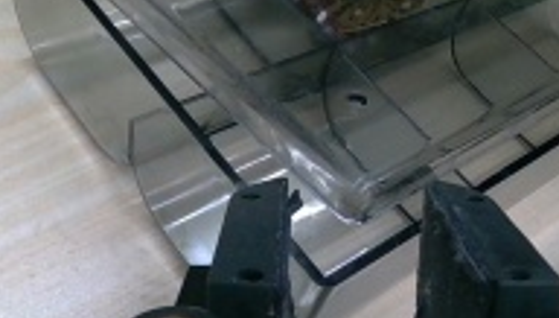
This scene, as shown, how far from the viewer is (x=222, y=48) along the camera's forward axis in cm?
19.9

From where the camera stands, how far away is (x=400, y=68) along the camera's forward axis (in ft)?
0.670

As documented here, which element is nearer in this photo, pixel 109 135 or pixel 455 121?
pixel 109 135

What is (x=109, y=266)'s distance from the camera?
0.490 ft

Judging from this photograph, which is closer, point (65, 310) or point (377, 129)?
point (65, 310)

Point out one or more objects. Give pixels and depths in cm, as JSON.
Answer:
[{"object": "box", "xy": [59, 48], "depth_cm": 16.2}]

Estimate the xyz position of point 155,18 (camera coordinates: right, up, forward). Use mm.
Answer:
(-22, 25, 121)

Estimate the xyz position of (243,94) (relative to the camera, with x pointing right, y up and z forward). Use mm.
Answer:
(-6, 10, 108)

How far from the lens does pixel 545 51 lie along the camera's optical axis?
23.0 cm

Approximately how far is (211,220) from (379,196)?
0.039m

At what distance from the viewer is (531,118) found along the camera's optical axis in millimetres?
127

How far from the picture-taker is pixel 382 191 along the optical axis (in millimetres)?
100

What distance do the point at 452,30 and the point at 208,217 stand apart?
0.124m

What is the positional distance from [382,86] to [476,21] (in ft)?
0.153

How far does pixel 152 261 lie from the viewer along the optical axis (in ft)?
0.501

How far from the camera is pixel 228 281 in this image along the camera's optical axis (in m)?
0.075

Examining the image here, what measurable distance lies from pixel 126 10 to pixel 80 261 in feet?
0.196

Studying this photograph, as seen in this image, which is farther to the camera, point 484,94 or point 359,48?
point 484,94
